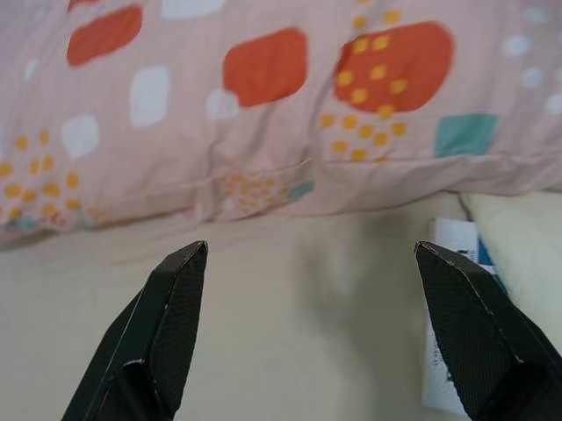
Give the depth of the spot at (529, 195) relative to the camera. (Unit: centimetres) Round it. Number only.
26
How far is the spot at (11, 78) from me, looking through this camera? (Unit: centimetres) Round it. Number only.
31
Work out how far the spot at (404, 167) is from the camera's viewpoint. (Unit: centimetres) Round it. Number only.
24
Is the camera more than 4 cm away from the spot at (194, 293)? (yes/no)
yes
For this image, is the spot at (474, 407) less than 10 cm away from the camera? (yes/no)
yes
